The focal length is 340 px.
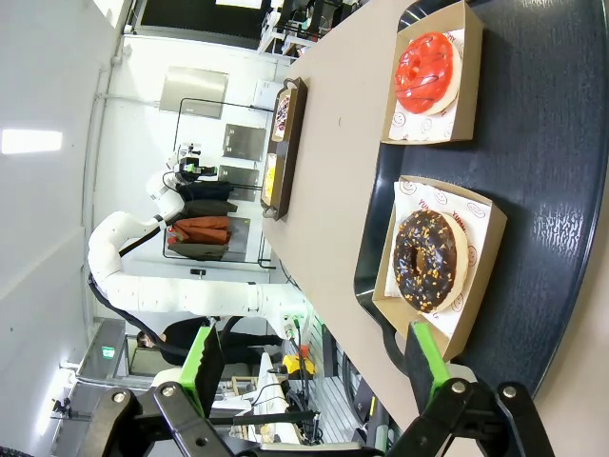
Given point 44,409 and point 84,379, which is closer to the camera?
point 44,409

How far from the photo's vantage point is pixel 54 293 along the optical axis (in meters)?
2.698

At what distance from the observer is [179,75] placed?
3579 mm

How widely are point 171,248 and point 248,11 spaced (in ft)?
10.104

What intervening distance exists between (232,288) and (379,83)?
2.504 ft

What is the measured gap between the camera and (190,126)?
379.7 centimetres

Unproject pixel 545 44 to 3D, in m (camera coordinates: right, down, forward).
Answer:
(0.196, -0.156, 0.199)

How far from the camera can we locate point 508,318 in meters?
0.235

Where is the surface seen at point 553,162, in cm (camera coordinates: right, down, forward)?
(18.3, -5.4, 20.4)

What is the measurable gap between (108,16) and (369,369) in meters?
4.024

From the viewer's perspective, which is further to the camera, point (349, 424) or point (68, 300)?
point (68, 300)

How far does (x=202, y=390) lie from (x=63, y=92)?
3.319 meters

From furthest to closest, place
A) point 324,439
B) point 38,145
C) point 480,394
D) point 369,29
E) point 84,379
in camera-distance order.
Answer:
point 84,379, point 38,145, point 324,439, point 369,29, point 480,394

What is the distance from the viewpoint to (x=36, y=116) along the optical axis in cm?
198.7

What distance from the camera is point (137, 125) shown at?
11.763 ft

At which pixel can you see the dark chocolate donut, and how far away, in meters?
(430, 260), 0.284 meters

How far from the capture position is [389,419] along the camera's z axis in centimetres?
56.6

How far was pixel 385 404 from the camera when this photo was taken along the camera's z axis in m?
0.388

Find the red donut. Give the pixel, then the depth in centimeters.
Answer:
(427, 69), 30.3 centimeters
